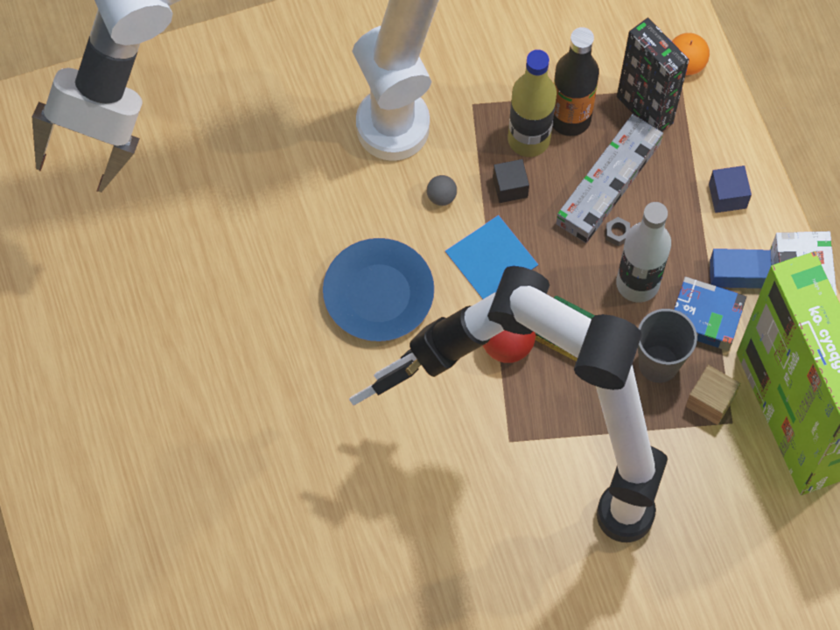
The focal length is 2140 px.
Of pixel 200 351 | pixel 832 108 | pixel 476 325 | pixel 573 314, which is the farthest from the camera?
pixel 832 108

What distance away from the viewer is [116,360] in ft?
9.476

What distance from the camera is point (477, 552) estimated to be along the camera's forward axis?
9.158ft

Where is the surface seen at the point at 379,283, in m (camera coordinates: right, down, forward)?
(-0.056, -0.043, 2.926)

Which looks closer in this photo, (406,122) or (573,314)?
(573,314)

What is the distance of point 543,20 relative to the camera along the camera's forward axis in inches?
121.37

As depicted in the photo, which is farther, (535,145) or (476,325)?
(535,145)

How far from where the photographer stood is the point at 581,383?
2.878 meters

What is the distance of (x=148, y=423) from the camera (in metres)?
2.855

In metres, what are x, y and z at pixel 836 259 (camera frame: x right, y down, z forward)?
(0.732, -0.098, 3.753)

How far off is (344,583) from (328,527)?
0.257 feet

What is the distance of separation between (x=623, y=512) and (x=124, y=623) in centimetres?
65.8

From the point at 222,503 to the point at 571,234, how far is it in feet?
1.999

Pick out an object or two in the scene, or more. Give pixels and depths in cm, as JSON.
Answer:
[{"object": "bottle", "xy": [645, 255], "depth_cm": 278.4}, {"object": "plate", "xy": [378, 289], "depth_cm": 292.3}]

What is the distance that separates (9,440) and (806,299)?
1063mm

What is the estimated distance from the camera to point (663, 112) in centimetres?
295.0

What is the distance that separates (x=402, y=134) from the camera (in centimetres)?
297.6

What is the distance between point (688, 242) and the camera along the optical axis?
295.4cm
